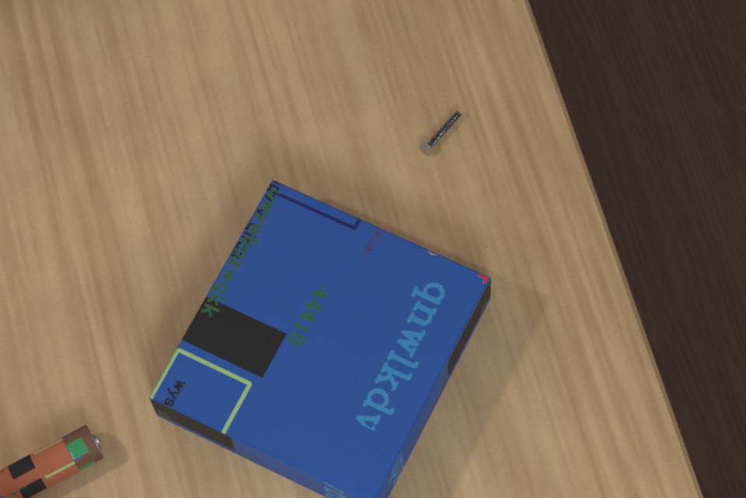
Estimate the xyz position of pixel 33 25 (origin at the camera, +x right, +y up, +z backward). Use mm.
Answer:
(-139, 92, -847)

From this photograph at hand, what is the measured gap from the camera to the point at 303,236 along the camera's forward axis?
780mm

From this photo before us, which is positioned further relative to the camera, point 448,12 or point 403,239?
point 448,12

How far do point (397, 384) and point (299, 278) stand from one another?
56mm

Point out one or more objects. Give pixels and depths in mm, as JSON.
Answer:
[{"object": "bolt", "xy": [438, 135], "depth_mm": 816}, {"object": "battery", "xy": [50, 464], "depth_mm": 760}]

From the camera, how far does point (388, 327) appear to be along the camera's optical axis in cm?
76.4

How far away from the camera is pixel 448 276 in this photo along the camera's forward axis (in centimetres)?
77.1

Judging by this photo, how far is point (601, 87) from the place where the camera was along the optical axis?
5.159 ft

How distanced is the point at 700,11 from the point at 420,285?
0.879m

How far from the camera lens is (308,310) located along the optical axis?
0.768m

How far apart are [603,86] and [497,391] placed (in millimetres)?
824

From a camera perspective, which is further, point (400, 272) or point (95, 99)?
point (95, 99)

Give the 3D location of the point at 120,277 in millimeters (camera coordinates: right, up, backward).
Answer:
(-98, -11, -802)

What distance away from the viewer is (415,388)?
75.4 centimetres

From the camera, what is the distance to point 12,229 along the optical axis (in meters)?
0.812

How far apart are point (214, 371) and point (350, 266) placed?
64 mm

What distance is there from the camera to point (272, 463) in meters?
0.757
